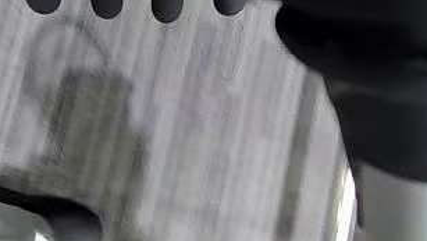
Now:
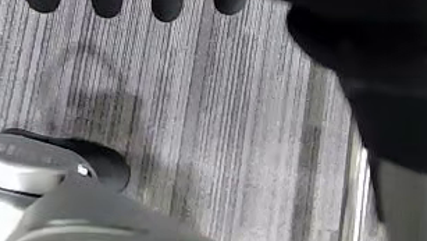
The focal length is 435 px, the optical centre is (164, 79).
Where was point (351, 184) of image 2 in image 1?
out of view
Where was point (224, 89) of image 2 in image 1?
[207, 150]
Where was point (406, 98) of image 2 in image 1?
on the gripper
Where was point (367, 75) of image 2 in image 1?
on the gripper
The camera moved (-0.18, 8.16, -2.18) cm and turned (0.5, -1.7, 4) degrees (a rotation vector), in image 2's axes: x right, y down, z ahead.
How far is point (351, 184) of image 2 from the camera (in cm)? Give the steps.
Same point in image 1: out of view, so can't triangulate
Estimated depth ≈ 59.4 cm
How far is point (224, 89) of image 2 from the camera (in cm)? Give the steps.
Same point in image 1: (207, 150)
Lens distortion: small
Without the rotation = (207, 150) rotated by (-0.5, 1.7, -4) degrees = (225, 151)
Shift in y = 151 - 89 = 62 px
Pixels from centre = 151 - 79 = 72 px
Depth = (focal length × move down - pixels from centre × move ahead) / shift = (435 × 8.16 - 72 × (-2.18)) / 62 = (3549.6 - (-156.96)) / 62 = 3706.56 / 62 = 59.8 cm
